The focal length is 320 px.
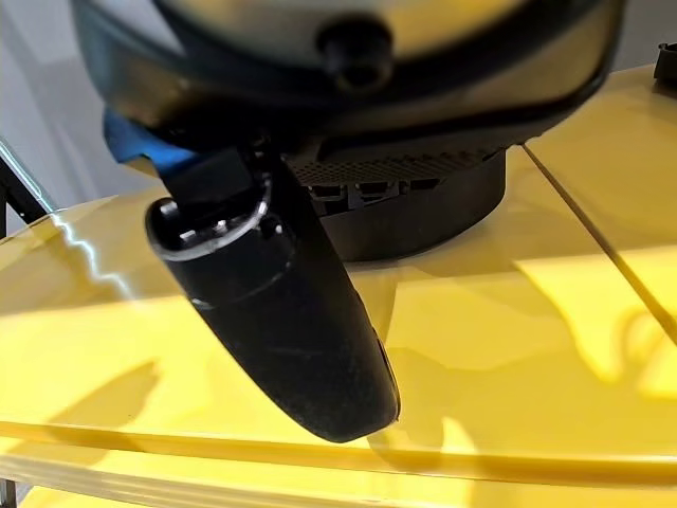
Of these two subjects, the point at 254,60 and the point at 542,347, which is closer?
the point at 254,60

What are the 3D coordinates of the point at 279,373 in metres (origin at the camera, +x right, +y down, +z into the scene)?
(-0.011, 0.021, 0.061)

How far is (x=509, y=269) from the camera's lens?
5.99 inches

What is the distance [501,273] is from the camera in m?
0.152

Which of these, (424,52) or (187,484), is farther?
(187,484)

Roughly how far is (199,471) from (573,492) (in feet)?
0.398

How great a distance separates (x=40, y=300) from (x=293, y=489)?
12.52 inches

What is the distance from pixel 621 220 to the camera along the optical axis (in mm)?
157

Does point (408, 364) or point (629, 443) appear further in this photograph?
point (408, 364)

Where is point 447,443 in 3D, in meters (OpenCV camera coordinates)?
(0.034, 0.056, 0.099)

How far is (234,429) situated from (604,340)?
0.140m

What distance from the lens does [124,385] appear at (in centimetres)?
16.4

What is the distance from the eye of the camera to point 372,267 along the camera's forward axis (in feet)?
0.567

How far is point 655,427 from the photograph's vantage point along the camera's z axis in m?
0.086

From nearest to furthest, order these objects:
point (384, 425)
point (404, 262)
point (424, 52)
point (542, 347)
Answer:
point (424, 52) < point (384, 425) < point (542, 347) < point (404, 262)

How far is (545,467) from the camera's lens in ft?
0.299

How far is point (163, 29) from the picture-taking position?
0.146 feet

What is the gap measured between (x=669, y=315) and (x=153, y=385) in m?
0.217

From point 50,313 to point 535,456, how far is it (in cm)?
33.7

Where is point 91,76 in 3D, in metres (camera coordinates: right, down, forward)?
(-0.042, -0.032, 0.055)

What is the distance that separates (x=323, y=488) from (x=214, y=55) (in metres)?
0.117

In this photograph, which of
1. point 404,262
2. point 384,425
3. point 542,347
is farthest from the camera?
point 404,262

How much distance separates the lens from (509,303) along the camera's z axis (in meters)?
0.136
